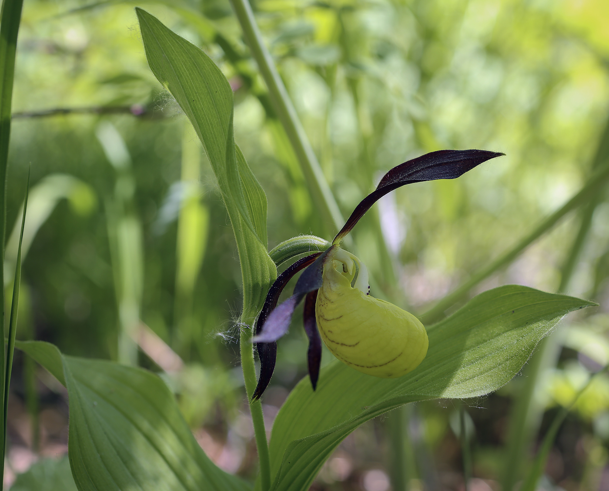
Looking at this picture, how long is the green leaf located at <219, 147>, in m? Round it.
0.09 m
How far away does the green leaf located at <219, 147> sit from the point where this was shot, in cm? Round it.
13 cm
